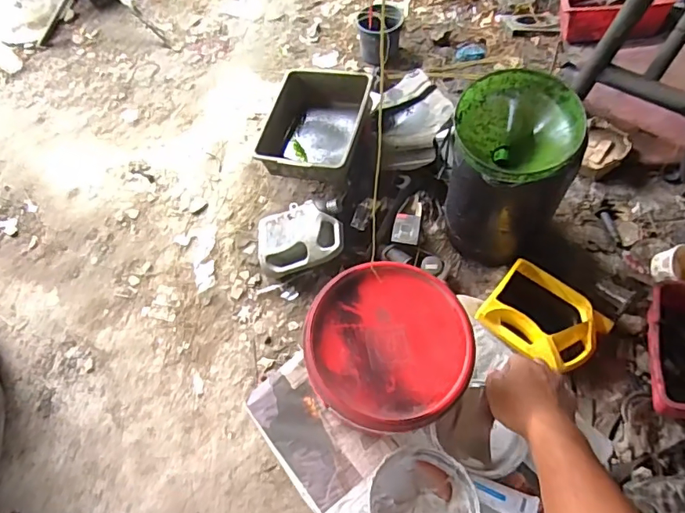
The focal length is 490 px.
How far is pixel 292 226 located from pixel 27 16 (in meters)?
1.834

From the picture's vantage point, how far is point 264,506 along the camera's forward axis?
4.285ft

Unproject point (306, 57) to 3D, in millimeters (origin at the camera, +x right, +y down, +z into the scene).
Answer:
(-152, -830, 2033)

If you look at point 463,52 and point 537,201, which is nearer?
point 537,201

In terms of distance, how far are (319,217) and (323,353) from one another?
0.982 metres

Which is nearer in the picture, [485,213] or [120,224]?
[485,213]

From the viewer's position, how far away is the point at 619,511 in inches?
15.82

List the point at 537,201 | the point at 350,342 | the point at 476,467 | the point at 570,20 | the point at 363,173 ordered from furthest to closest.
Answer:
the point at 570,20 > the point at 363,173 > the point at 537,201 > the point at 476,467 > the point at 350,342

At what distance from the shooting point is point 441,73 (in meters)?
1.944

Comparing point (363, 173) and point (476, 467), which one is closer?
point (476, 467)

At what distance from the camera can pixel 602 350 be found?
4.710ft

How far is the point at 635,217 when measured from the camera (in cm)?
158.2

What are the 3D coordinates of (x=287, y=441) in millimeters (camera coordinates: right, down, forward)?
(-75, 251, 660)

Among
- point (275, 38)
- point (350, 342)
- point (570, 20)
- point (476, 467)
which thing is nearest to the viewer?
point (350, 342)

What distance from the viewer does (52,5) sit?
2.163m

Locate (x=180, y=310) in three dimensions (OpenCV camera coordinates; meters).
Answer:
(-0.538, 0.180, 1.597)

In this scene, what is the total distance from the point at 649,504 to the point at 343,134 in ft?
4.037

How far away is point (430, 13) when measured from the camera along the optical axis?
2094 mm

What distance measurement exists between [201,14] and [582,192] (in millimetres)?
1764

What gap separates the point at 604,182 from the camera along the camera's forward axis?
165.4 cm

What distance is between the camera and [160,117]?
6.379 feet

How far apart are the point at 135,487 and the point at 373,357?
1170 millimetres

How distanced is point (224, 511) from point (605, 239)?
1.376 metres
